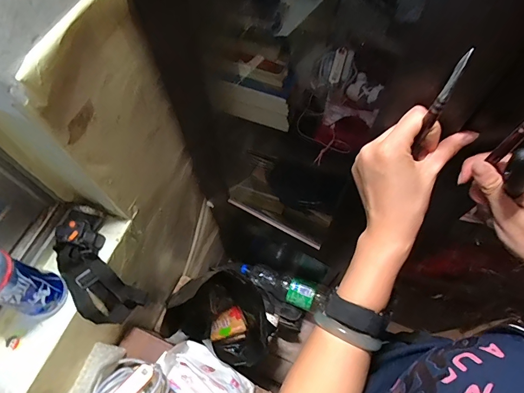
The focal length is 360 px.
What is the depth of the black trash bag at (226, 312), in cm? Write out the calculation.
Edge pixels: (168, 298), (269, 342)
True span ≈ 24.6 cm
Span in the image = sqrt((269 - 168)^2 + (342 - 298)^2) = 110 px
Depth = focal length * true span / span in the image = 360 * 24.6 / 110 = 80.5 cm
